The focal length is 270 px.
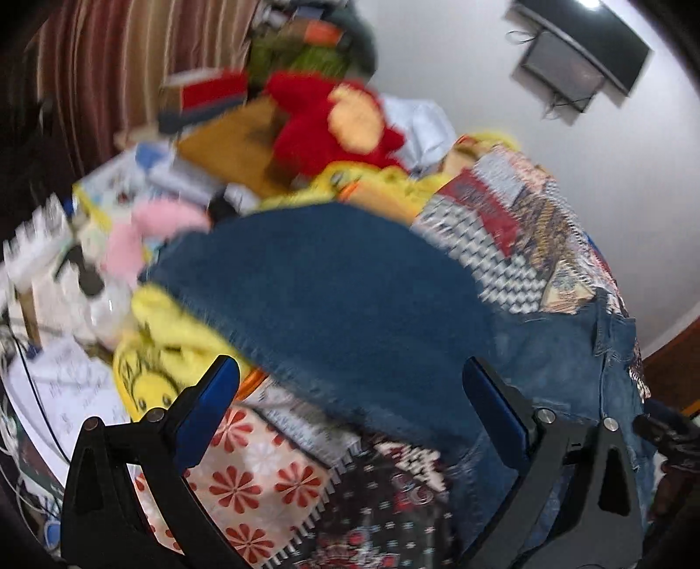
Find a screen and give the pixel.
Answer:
(573,65)

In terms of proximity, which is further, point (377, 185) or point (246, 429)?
point (377, 185)

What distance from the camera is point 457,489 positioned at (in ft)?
0.54

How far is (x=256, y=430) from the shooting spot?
0.604 feet

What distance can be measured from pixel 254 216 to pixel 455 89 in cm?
146.0

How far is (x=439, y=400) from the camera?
0.19 meters

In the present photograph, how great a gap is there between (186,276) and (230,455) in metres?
0.15

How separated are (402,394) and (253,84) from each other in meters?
1.59

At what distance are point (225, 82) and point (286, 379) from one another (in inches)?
35.05

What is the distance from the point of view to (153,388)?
0.543 feet

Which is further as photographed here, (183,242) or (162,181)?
(162,181)

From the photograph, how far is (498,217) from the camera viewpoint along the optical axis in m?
0.40

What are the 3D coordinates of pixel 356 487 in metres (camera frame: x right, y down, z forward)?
(0.004, 0.153, 0.158)

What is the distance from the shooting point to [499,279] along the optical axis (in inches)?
13.51

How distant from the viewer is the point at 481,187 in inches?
18.45

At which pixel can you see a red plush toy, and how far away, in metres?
(333, 122), 0.365 metres

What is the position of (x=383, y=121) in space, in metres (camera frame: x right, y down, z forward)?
(0.064, -0.313, 0.457)

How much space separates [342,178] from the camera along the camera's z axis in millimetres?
340

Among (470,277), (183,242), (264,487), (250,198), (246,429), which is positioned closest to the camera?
(264,487)
